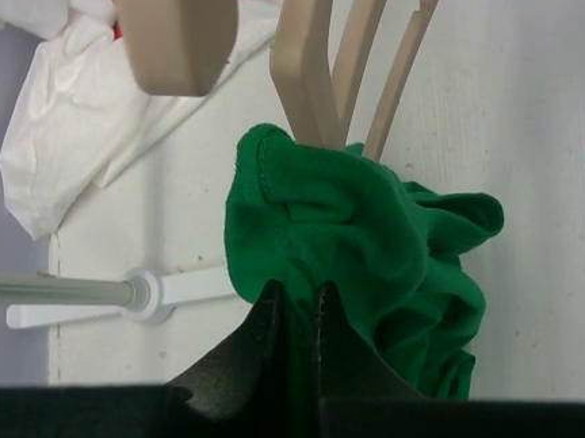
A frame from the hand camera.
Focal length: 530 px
From the viewpoint of this photo, pixel column 401, row 262 is 15.5 centimeters away.
Along the camera's viewing axis, pixel column 290, row 198 is 13.4 centimeters out.
The additional distance from the camera to pixel column 511, row 242, beyond pixel column 392, row 233, is 28.2 centimeters.
